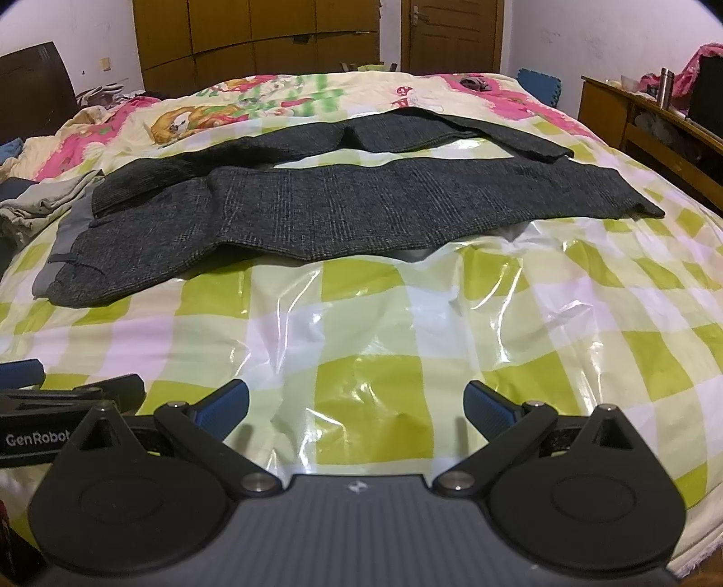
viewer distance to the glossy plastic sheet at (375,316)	197 mm.
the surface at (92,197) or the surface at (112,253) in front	The surface at (112,253).
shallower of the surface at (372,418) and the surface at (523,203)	The surface at (372,418).
